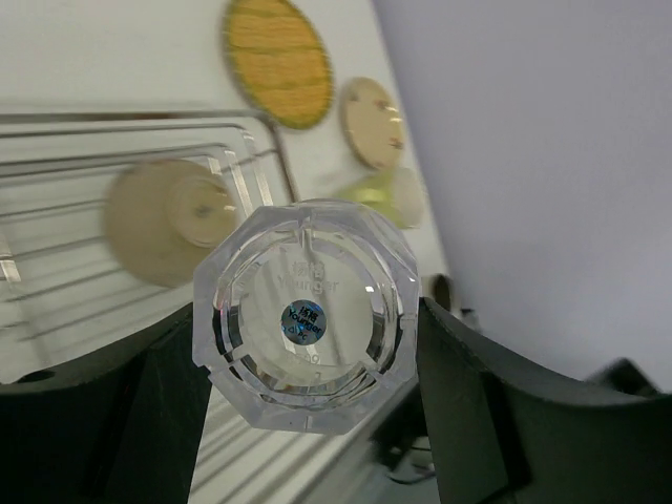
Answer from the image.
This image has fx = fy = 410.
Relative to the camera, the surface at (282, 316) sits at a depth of 0.141 meters.
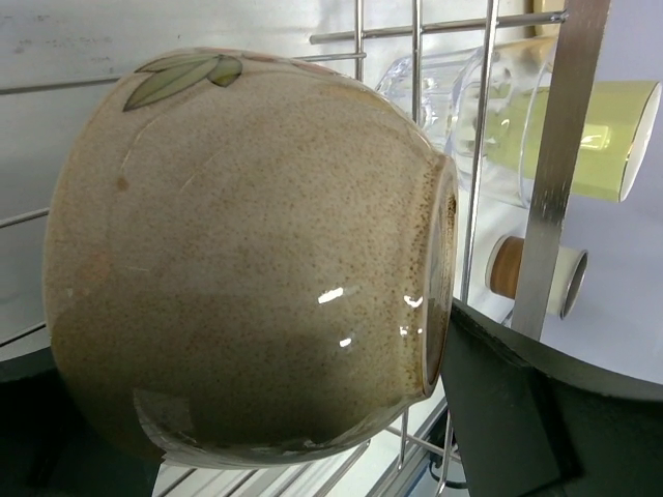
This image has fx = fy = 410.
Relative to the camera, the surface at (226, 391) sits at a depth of 0.068 meters.
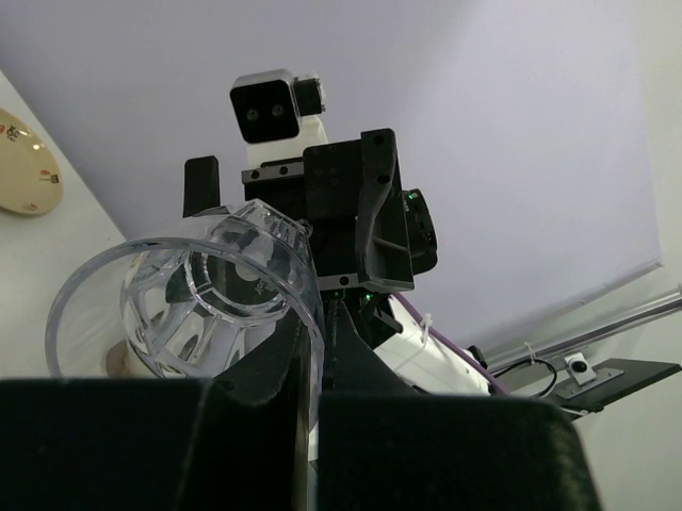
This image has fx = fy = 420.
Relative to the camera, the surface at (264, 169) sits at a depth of 0.281 meters.
